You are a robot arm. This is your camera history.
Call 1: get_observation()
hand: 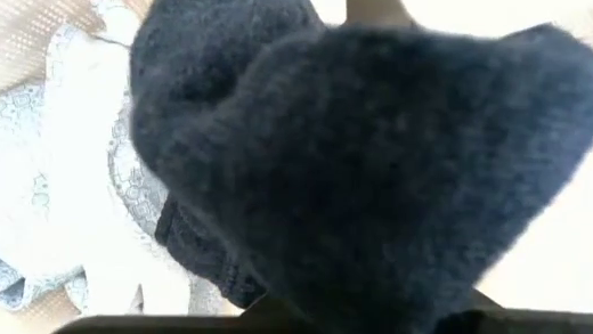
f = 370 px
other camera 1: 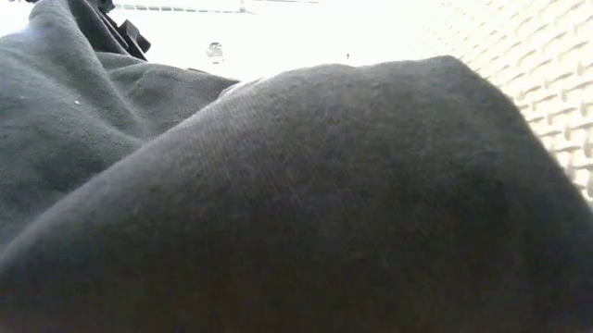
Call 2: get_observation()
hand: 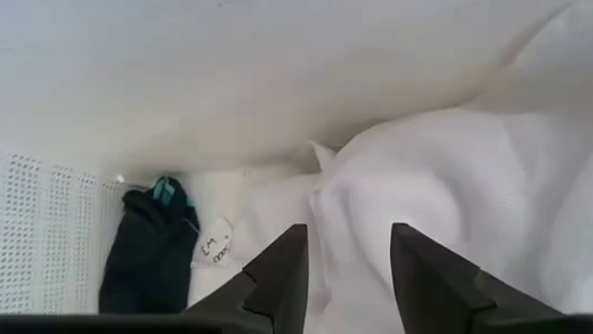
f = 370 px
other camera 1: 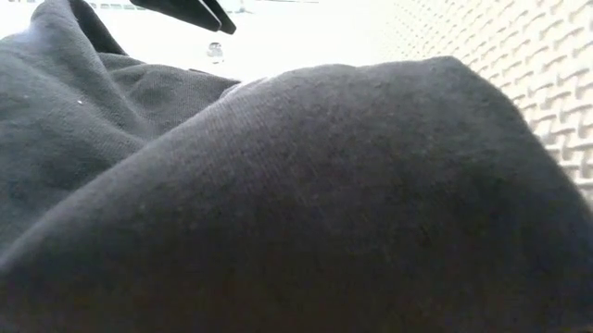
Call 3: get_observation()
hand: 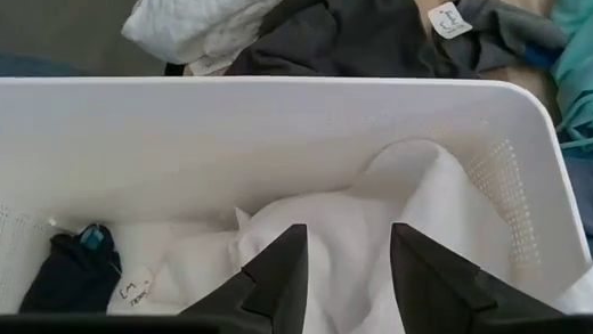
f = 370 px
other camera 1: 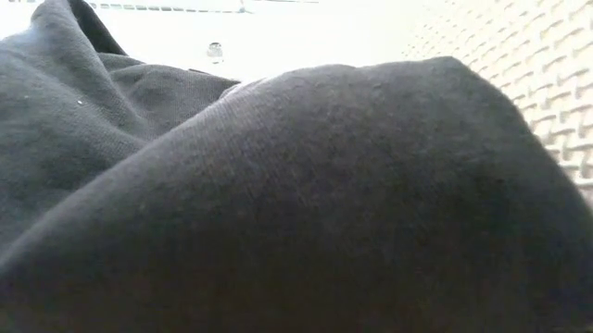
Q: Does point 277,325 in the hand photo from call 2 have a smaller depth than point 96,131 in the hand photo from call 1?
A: Yes.
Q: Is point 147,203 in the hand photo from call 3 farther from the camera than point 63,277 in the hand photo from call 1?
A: Yes.
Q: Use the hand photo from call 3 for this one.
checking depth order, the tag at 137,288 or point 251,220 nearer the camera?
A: Point 251,220.
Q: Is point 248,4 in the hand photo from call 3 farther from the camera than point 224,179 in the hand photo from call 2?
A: Yes.
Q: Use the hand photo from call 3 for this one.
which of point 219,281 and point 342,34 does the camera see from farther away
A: Point 342,34.
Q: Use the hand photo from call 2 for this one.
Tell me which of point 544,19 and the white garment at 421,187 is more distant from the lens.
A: The white garment at 421,187.
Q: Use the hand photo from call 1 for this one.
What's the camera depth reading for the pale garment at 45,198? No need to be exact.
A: About 19cm.
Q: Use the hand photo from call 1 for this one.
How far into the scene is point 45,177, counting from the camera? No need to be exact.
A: About 19cm.
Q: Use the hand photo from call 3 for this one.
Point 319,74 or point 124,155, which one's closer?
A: Point 124,155.
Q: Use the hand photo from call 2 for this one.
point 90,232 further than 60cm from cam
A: No.
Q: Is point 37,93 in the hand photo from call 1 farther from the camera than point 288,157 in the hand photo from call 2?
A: No.
